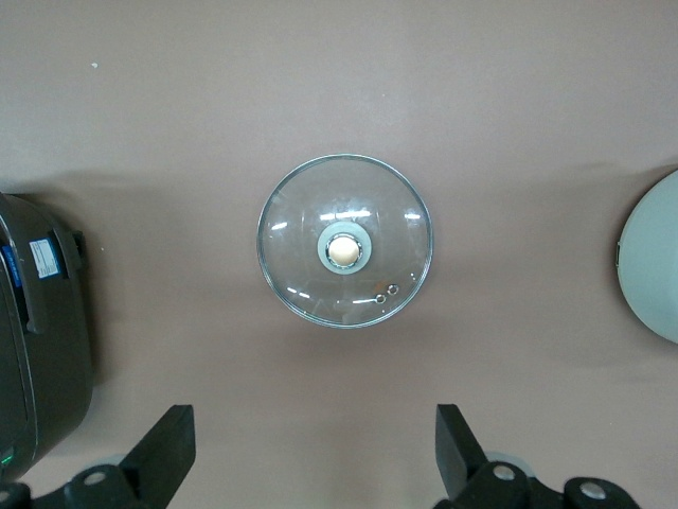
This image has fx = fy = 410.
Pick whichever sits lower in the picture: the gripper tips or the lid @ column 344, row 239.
the gripper tips
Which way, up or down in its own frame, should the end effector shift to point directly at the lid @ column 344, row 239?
up
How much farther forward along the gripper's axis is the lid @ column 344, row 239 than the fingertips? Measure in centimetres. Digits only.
35.7
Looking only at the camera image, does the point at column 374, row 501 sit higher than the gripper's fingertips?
no
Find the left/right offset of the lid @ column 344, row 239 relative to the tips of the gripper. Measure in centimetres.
right by 1.3
